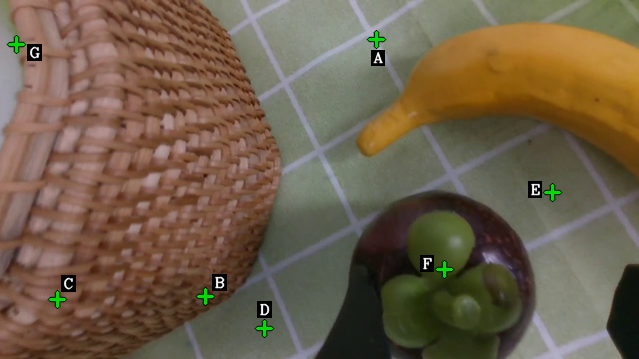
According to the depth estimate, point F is 12.9 cm from the camera.
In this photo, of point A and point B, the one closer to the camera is point B.
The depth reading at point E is 17.9 cm.
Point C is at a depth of 10.2 cm.
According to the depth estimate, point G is 9.7 cm from the camera.
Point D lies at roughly 19.7 cm from the camera.
